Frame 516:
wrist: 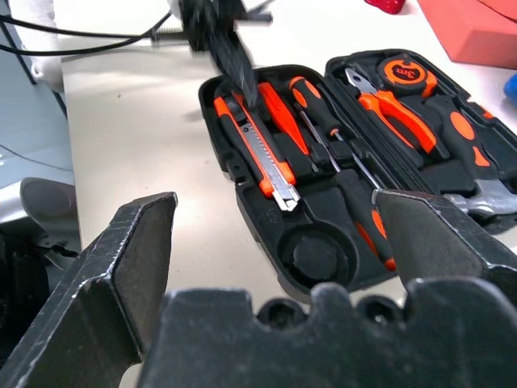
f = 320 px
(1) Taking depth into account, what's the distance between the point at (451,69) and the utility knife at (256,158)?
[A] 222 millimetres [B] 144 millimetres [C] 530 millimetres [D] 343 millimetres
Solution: [D]
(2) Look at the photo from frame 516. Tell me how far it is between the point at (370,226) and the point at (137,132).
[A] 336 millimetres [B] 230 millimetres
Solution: [B]
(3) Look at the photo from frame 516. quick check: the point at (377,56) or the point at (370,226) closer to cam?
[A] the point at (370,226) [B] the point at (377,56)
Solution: [A]
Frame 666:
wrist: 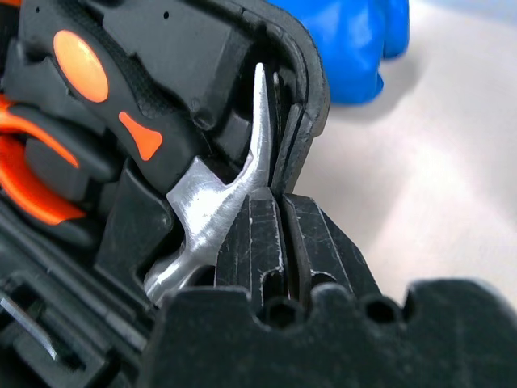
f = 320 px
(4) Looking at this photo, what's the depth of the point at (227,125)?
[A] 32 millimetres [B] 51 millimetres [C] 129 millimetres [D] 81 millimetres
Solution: [C]
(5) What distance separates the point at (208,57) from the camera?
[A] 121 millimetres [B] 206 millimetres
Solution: [A]
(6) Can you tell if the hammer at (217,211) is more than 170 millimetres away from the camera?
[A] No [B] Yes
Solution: [A]
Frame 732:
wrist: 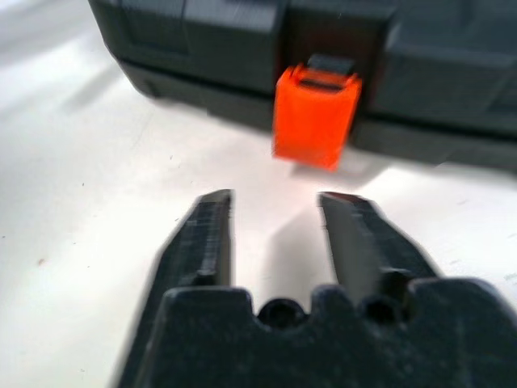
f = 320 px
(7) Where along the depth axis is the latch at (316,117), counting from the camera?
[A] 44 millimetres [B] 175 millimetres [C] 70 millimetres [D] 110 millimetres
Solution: [D]
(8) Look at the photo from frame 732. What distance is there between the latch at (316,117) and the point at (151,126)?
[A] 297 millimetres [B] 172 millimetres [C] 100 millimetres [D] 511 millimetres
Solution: [C]
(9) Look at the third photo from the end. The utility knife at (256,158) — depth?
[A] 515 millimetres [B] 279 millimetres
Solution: [B]
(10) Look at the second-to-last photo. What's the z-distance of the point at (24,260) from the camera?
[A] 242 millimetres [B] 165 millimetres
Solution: [B]
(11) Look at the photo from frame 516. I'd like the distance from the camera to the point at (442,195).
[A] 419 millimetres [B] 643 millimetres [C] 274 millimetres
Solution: [C]
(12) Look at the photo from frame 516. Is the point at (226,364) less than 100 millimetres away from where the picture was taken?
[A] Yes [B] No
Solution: [A]
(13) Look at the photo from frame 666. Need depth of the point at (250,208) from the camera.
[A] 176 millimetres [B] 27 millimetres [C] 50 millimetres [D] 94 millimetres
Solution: [D]
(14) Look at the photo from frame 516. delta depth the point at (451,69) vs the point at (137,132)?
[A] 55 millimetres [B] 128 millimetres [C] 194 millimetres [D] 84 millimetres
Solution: [B]
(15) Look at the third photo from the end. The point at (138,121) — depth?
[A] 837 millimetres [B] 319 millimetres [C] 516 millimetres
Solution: [B]
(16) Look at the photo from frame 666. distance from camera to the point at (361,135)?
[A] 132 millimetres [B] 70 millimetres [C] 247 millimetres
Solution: [C]
